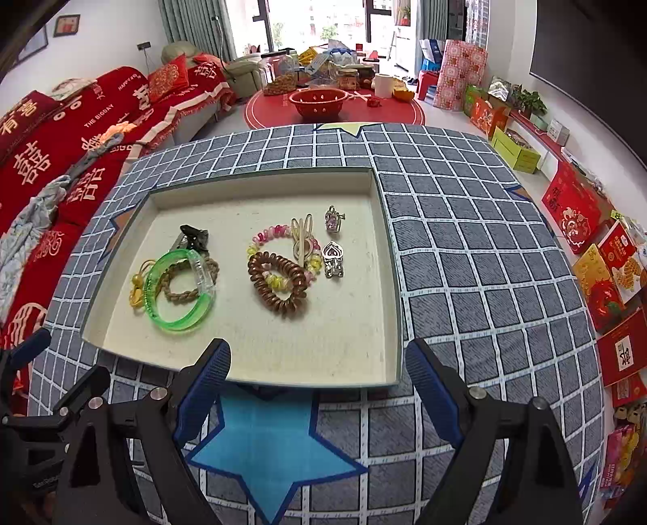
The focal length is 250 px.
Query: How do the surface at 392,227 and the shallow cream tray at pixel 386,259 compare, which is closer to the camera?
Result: the shallow cream tray at pixel 386,259
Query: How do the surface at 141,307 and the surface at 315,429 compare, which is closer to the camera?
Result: the surface at 315,429
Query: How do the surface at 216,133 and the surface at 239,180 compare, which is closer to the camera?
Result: the surface at 239,180
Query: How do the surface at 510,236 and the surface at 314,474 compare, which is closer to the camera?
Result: the surface at 314,474
